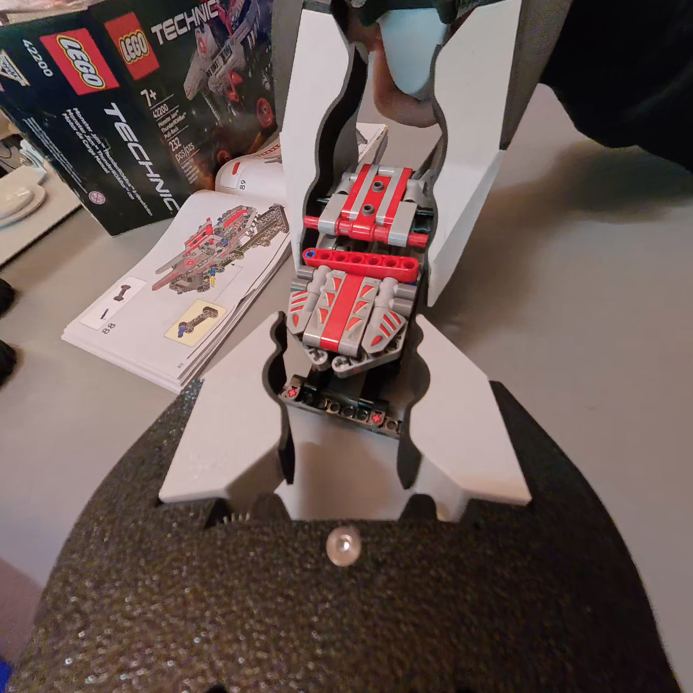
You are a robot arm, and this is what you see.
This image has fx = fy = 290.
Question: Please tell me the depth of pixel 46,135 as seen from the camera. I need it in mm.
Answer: 223 millimeters

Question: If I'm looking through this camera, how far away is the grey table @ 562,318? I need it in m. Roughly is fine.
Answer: 0.19 meters

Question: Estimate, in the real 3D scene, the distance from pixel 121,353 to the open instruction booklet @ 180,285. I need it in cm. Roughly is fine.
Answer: 7 centimeters

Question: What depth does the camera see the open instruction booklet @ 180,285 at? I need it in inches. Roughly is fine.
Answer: 10 inches

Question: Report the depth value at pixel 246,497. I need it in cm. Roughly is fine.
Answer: 7 centimeters

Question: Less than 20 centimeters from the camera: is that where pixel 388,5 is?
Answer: yes

